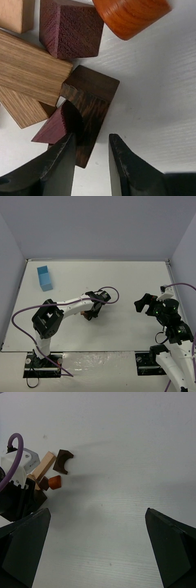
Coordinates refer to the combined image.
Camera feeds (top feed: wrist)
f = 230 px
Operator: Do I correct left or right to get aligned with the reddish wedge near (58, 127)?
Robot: Left, that's it.
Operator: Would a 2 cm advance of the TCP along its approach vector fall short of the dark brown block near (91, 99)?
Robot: No.
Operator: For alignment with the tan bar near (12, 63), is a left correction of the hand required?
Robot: Yes.
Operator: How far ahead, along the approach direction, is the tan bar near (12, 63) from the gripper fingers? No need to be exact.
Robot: 3 cm from the fingertips.
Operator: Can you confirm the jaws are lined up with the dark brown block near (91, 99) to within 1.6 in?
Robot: Yes.
